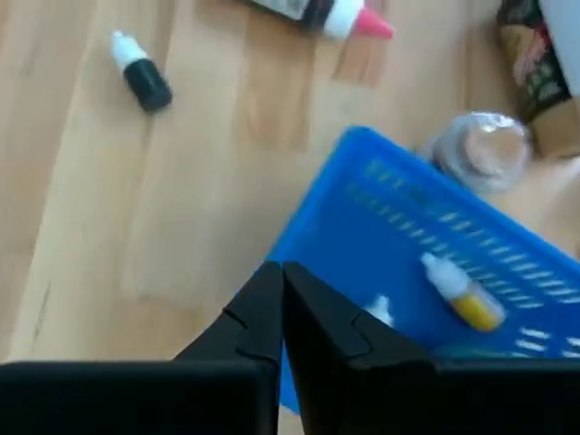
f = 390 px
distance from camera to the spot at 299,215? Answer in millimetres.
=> about 159 mm
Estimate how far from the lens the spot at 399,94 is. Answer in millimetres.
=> about 247 mm
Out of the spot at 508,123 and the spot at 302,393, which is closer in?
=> the spot at 302,393
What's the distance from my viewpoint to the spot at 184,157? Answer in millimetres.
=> about 212 mm
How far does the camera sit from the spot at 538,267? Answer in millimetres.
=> about 188 mm
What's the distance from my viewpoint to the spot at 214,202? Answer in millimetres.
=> about 210 mm
